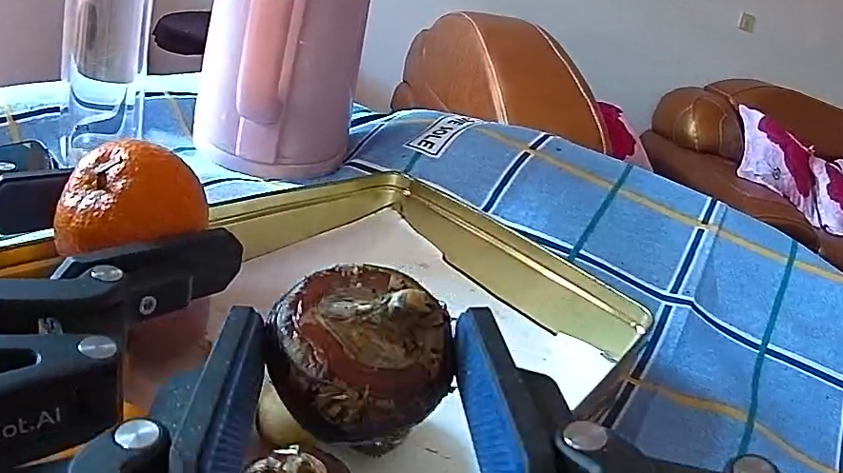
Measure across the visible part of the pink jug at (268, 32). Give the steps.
Physical span ≈ 12.4 cm
Edge pixels: (211, 23), (362, 47)
Apparent span = sqrt((362 - 211)^2 + (47 - 23)^2) = 153 px
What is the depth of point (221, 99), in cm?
45.8
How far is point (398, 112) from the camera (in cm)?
58.0
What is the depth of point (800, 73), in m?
2.390
